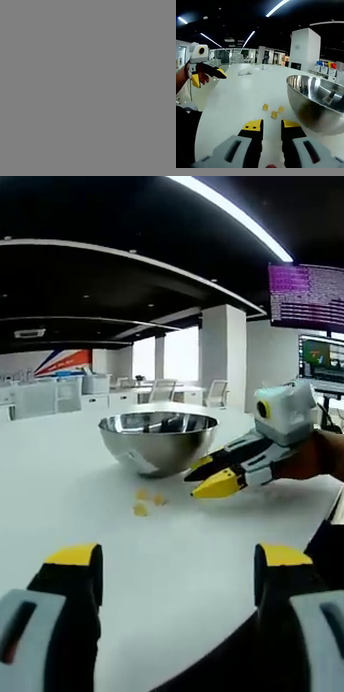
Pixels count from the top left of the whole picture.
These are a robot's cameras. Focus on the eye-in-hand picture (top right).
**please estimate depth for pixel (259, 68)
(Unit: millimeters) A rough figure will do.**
951

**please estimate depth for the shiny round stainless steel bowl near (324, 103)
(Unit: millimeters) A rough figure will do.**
127

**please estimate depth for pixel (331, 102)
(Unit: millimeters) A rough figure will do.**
114

